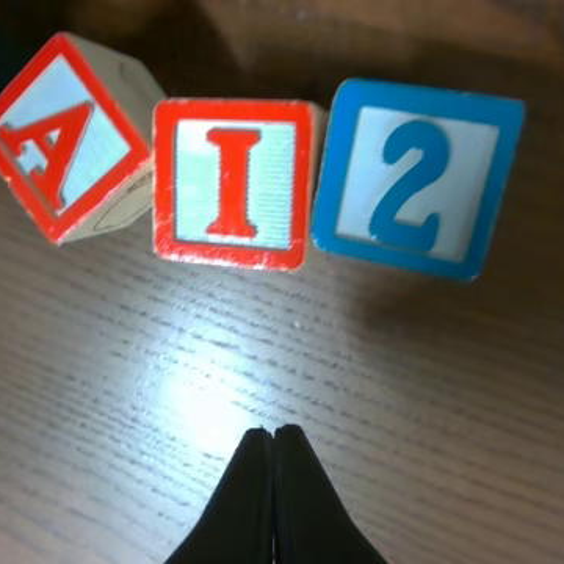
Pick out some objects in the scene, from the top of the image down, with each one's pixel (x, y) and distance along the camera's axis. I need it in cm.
1. blue number block: [412, 177]; 8.5 cm
2. red letter block: [235, 177]; 9.1 cm

